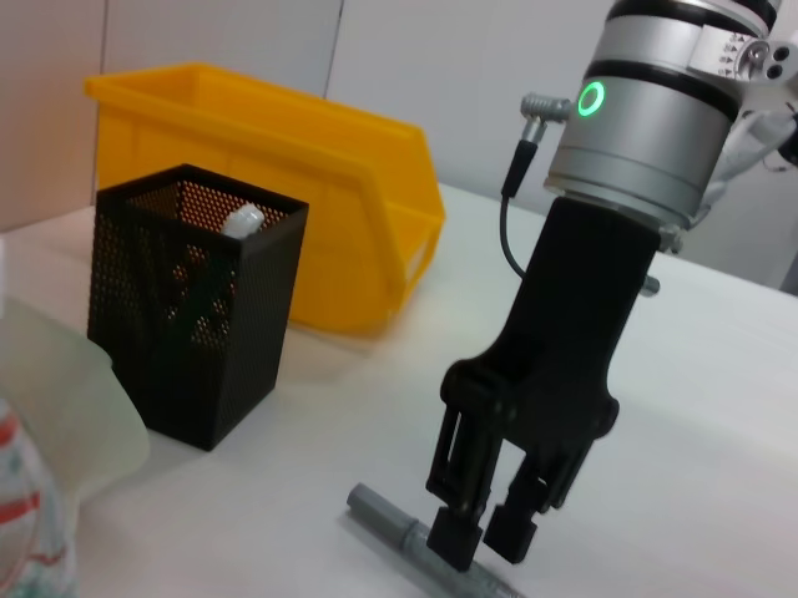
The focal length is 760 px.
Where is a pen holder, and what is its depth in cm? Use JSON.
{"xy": [195, 324], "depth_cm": 33.7}
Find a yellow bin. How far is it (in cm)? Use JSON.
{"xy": [311, 161], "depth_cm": 43.8}
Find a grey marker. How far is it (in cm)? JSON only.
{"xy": [394, 528], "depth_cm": 32.6}
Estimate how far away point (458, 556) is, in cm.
29.6
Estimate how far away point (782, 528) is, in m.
0.414
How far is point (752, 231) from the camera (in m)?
2.275
